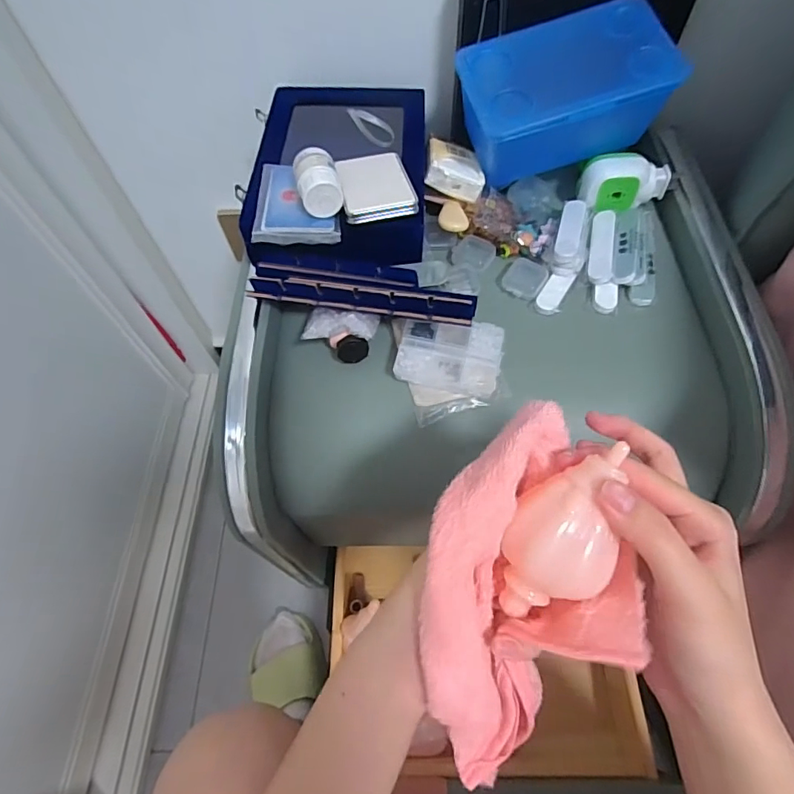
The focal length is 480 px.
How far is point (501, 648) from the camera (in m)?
0.181
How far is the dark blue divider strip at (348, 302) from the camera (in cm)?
38.0
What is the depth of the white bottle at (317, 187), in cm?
37.6
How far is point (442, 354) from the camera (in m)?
0.380
